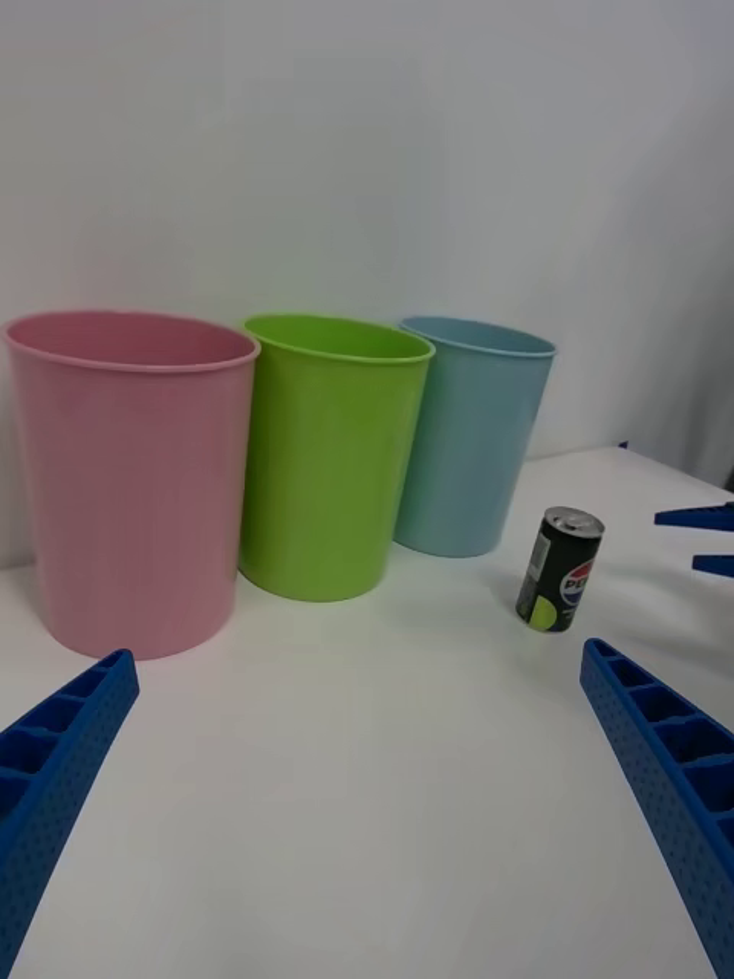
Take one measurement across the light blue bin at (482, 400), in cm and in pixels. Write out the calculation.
Physical size ≈ 25.7 cm
Edges: (471, 555), (478, 321)
Apparent size = √((478 − 471)² + (555 − 321)²) = 234 px
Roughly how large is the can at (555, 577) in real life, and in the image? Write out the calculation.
Physical size ≈ 11.0 cm
Edges: (538, 629), (578, 509)
Apparent size = √((578 − 538)² + (629 − 509)²) = 126 px
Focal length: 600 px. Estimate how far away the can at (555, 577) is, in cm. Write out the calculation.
Depth = focal length × physical size / apparent size = 600 × 11.0 / 126 = 52.4 cm
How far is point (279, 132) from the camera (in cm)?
50.3
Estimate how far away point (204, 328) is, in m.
0.47
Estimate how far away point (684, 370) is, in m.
1.11
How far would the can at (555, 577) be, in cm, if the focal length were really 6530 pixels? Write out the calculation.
Depth = focal length × physical size / apparent size = 6530 × 11.0 / 126 = 570.1 cm
